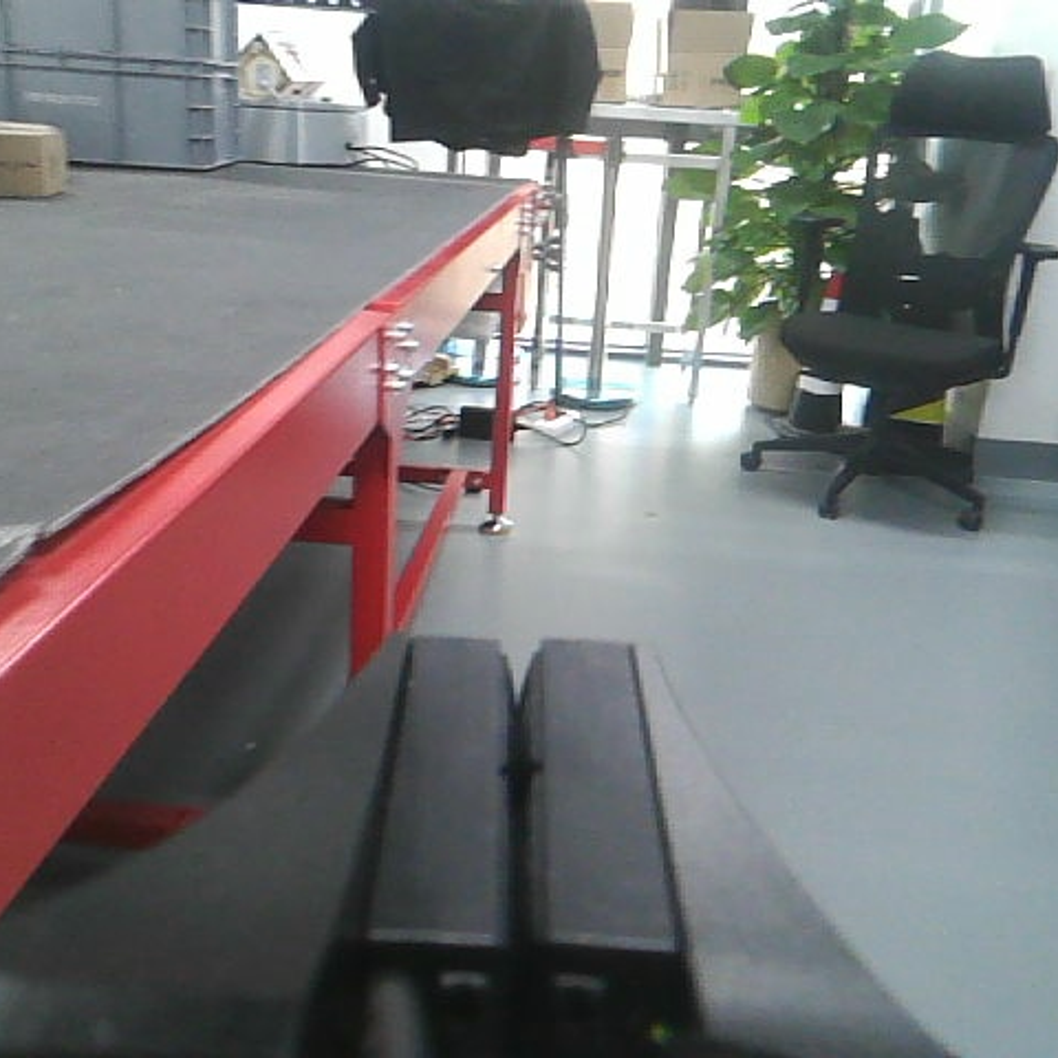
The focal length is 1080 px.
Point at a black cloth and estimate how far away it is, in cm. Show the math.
Location: (488, 76)
Opposite edges: (358, 77), (598, 77)
Apparent size = 598 - 358 = 240 px
True size ≈ 60.1 cm
Depth = focal length · true size / apparent size = 1080 · 60.1 / 240 = 270.4 cm
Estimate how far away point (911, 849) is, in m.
1.577
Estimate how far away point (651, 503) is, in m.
2.960
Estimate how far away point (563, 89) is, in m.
2.682
